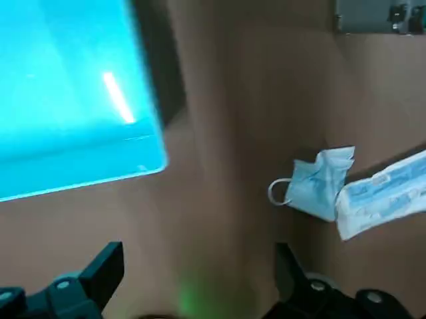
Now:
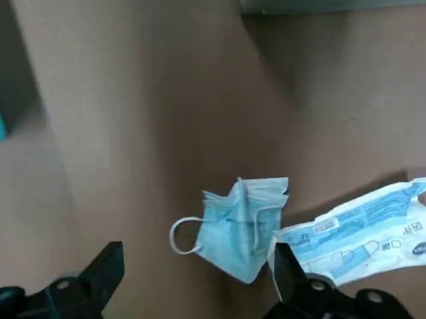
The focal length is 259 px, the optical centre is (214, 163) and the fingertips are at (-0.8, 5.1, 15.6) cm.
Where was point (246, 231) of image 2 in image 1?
[330, 186]
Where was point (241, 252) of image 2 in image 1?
[326, 201]
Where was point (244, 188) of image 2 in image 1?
[326, 156]
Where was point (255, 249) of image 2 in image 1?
[333, 198]
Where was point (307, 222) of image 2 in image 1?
[366, 178]
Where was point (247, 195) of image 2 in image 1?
[327, 161]
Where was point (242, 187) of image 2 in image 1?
[324, 156]
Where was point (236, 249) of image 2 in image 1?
[320, 199]
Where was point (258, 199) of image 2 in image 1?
[334, 164]
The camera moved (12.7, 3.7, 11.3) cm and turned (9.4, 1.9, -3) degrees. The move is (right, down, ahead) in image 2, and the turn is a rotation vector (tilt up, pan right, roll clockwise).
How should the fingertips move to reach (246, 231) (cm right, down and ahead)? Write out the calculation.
Match in image 1: (330, 186)
Lens distortion: small
With the camera's turn undone = (330, 186) rotated by (-9.4, -1.9, 3) degrees = (321, 235)
Parallax in x = 321 − 246 = 75 px
Pixels from centre = 321 − 214 = 107 px
Depth = (focal length × move right − pixels from centre × move ahead) ÷ parallax = (259 × 12.7 − 107 × 11.3) ÷ 75 = (3289.3 − 1209.1) ÷ 75 = 2080.2 ÷ 75 = 27.7 cm
Right of the camera = (x − centre x) × depth ÷ focal length = (246 − 214) × 27.7 ÷ 259 = 3.4 cm
Down from the camera = (y − centre y) × depth ÷ focal length = (231 − 163) × 27.7 ÷ 259 = 7.3 cm
Offset = (right, down, depth) − fingertips = (3.4, 7.3, 27.7) − (-0.8, 5.1, 15.6) = (4.2, 2.2, 12.1) cm
Between the fingers? no
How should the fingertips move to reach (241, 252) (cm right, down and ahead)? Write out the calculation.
Match in image 1: (326, 201)
Lens distortion: small
With the camera's turn undone = (326, 201) rotated by (-9.4, -1.9, 3) degrees = (317, 251)
Parallax in x = 317 − 241 = 76 px
Pixels from centre = 317 − 214 = 103 px
Depth = (focal length × move right − pixels from centre × move ahead) ÷ parallax = (259 × 12.7 − 103 × 11.3) ÷ 76 = (3289.3 − 1163.9) ÷ 76 = 2125.4 ÷ 76 = 28.0 cm
Right of the camera = (x − centre x) × depth ÷ focal length = (241 − 214) × 28.0 ÷ 259 = 2.9 cm
Down from the camera = (y − centre y) × depth ÷ focal length = (252 − 163) × 28.0 ÷ 259 = 9.6 cm
Offset = (right, down, depth) − fingertips = (2.9, 9.6, 28.0) − (-0.8, 5.1, 15.6) = (3.7, 4.5, 12.4) cm
Between the fingers? no
